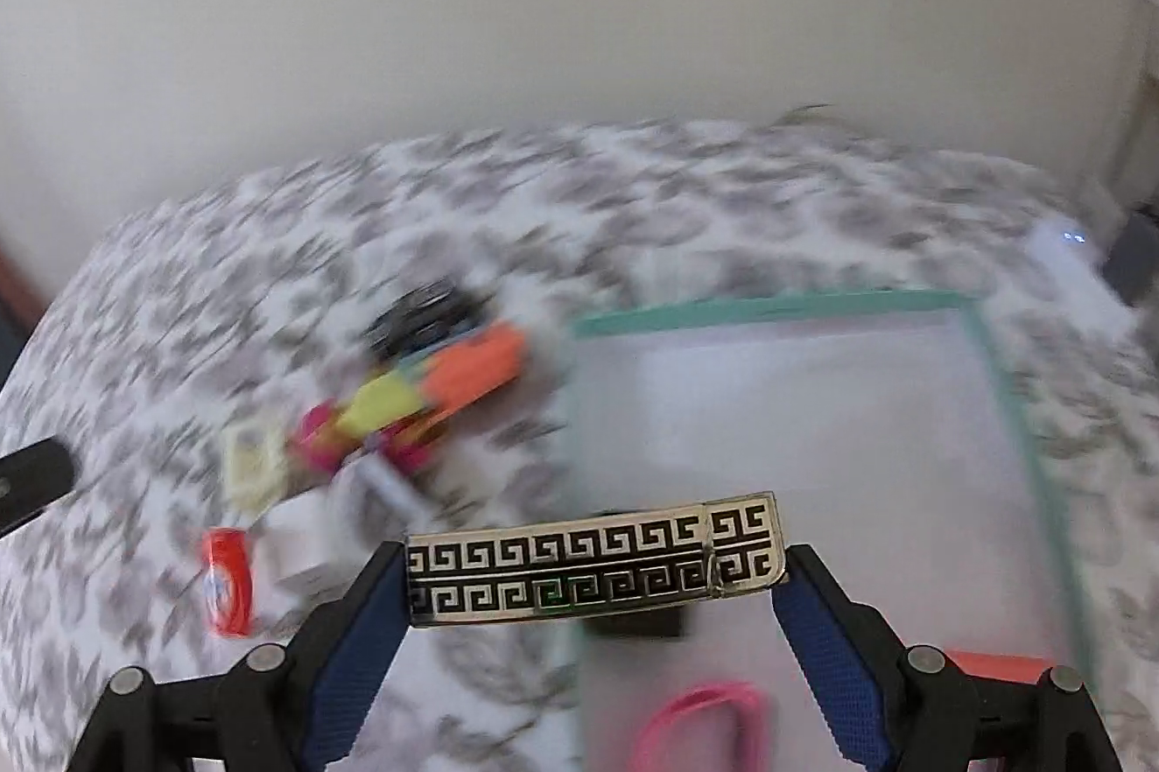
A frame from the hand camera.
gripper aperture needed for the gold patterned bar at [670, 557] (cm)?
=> about 1.9 centimeters
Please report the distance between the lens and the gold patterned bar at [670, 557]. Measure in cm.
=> about 10.0 centimeters
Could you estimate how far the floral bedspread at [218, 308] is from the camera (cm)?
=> about 38.1 centimeters
